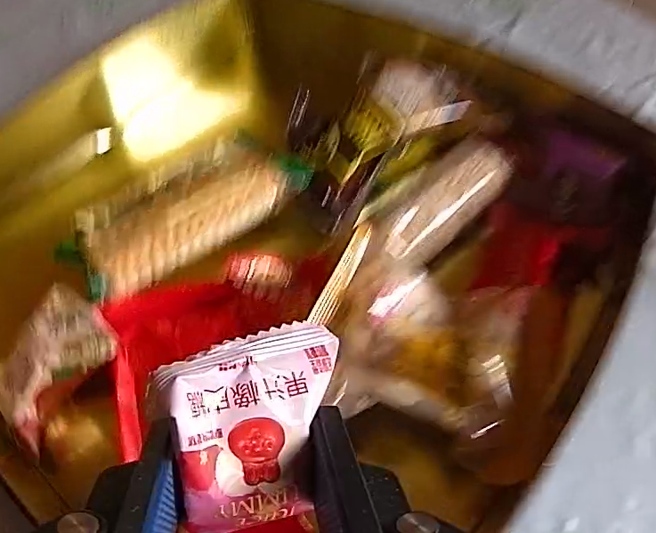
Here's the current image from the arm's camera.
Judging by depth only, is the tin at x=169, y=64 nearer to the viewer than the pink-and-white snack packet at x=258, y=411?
No
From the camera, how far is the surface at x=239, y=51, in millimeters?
Approximately 343 mm
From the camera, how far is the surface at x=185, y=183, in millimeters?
Approximately 235 mm
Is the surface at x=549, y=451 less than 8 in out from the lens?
Yes
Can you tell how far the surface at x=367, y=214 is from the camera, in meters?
Approximately 0.228 m
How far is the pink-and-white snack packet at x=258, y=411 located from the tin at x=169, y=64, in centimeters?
Approximately 26.5 cm
